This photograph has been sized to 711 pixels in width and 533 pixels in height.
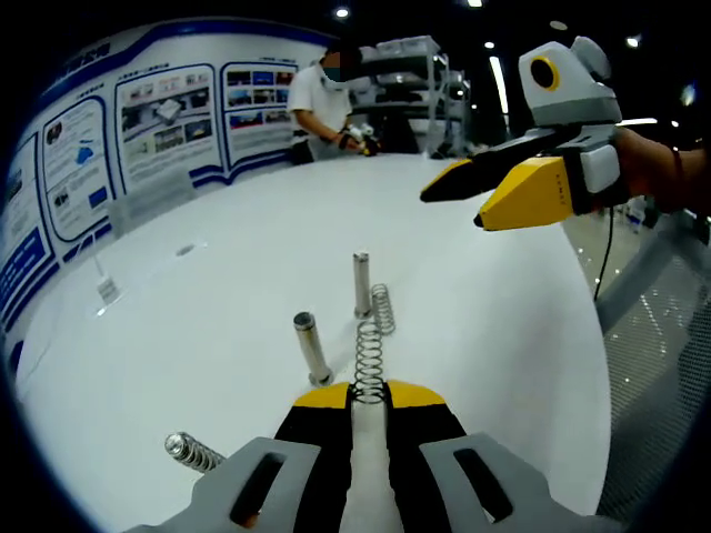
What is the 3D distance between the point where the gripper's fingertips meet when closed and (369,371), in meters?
0.04

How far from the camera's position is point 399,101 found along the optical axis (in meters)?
1.83

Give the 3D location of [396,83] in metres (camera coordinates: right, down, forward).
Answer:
(0.546, -2.968, 2.811)

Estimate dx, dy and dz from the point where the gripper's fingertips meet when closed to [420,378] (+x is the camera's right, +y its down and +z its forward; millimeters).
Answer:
(37, 15, 32)

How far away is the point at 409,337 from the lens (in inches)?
7.09

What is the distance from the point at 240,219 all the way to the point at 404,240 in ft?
1.16

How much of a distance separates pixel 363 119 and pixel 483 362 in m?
3.43

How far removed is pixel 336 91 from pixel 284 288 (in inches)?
58.40

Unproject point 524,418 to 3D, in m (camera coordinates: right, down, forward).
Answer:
(0.109, 0.097, 0.106)

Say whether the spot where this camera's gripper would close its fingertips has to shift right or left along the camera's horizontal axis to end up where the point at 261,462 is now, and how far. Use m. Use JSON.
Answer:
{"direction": "left", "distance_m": 0.032}

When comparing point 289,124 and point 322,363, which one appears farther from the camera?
point 289,124

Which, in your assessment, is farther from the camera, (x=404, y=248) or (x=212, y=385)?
(x=404, y=248)

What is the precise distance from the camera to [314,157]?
1.32 m

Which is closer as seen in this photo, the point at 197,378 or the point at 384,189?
the point at 197,378

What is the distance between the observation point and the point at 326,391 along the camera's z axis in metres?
0.09

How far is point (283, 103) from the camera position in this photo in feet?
6.43

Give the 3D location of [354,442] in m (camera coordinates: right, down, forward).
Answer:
(-0.004, 0.099, 0.111)

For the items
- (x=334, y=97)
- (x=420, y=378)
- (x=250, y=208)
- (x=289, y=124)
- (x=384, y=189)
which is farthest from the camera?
(x=289, y=124)

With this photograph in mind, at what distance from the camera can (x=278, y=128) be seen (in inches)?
81.01

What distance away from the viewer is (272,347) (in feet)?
0.57

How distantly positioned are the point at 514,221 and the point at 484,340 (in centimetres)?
12.5

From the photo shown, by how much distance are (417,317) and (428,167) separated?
3.184 ft

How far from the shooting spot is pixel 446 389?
0.452 feet

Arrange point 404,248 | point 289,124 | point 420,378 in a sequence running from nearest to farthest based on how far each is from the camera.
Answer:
point 420,378 → point 404,248 → point 289,124

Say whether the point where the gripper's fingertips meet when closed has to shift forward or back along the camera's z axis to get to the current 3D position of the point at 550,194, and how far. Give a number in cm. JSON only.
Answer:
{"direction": "back", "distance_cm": 4.5}

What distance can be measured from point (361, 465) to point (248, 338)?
0.14 metres

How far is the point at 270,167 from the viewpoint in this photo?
2197mm
